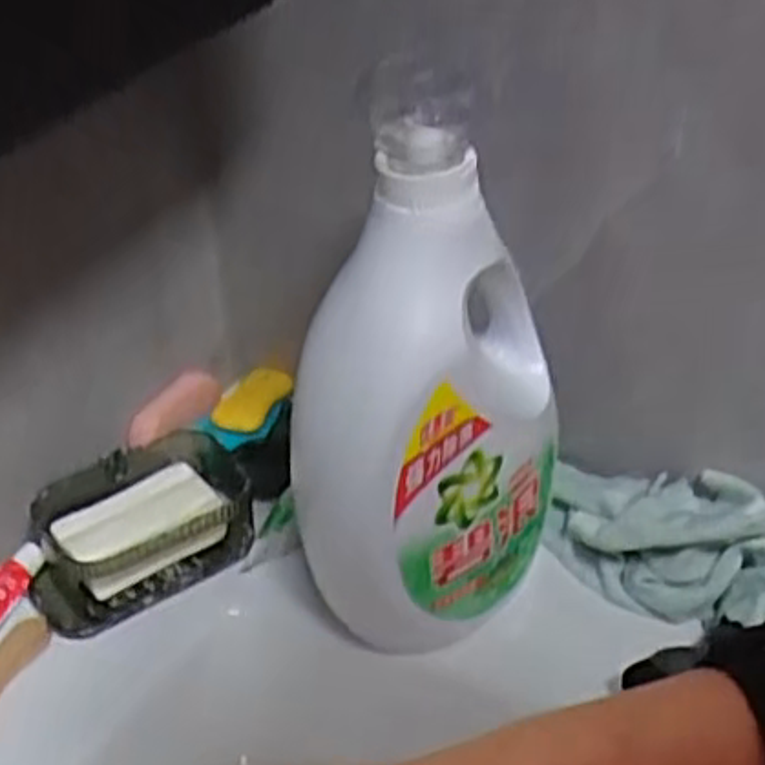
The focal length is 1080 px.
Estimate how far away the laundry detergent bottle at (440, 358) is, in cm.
61.0
